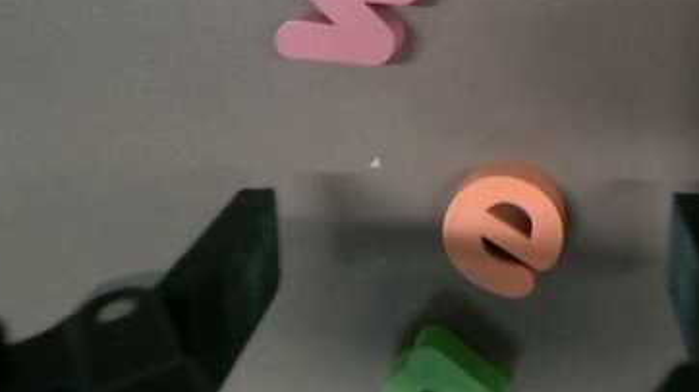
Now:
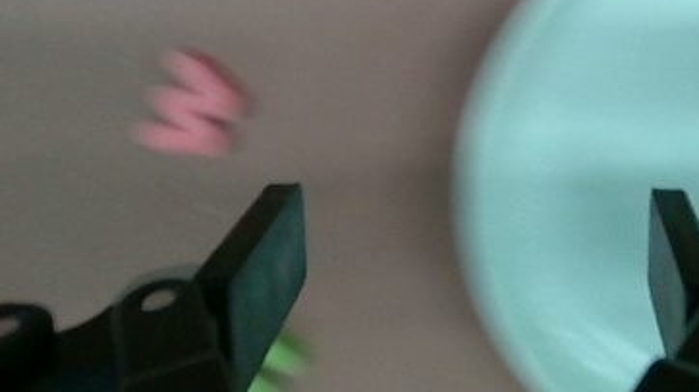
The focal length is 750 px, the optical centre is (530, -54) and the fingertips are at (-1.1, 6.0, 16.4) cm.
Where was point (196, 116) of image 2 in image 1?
[355, 0]
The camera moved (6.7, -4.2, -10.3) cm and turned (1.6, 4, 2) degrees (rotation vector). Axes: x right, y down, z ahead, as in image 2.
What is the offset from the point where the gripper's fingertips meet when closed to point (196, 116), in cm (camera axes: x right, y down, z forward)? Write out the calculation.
In image 1: (355, 0)
Lens distortion: small
With the camera's turn undone = (355, 0) rotated by (-1.6, -4, -2) degrees = (301, 29)
Parallax in x = 301 - 196 = 105 px
Pixels from centre = 301 - 530 = -229 px
Depth = (focal length * move right - pixels from centre * move ahead) / parallax = (750 * 6.7 - (-229) * (-10.3)) / 105 = (5025 - 2358.7) / 105 = 2666.3 / 105 = 25.4 cm
Right of the camera = (x - centre x) * depth / focal length = (196 - 530) * 25.4 / 750 = -11.3 cm
Down from the camera = (y - centre y) * depth / focal length = (116 - (-54)) * 25.4 / 750 = 5.8 cm
Offset = (right, down, depth) - fingertips = (-11.3, 5.8, 25.4) - (-1.1, 6.0, 16.4) = (-10.2, -0.2, 9.0) cm
Between the fingers? no
